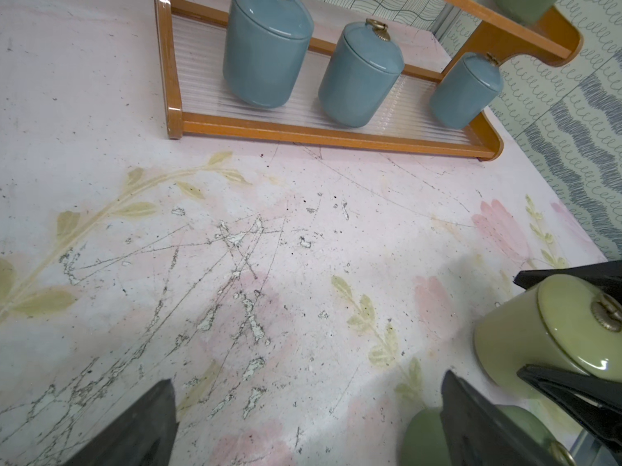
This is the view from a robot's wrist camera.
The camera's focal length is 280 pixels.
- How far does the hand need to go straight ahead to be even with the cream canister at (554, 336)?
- 3.5 in.
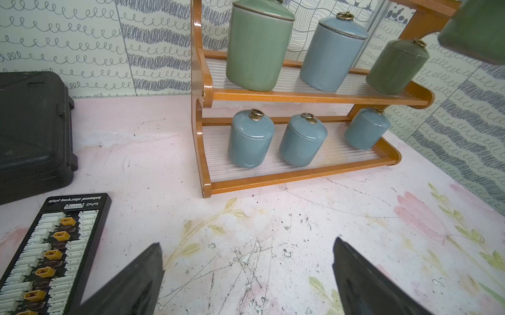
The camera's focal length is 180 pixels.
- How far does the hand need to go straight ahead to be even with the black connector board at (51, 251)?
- 2.5 in.
